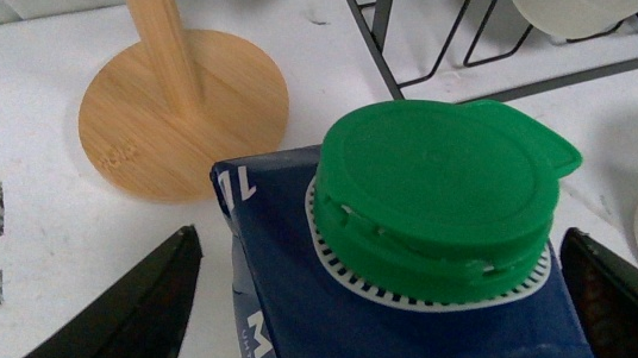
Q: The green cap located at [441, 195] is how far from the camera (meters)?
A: 0.060
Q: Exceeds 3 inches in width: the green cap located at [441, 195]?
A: No
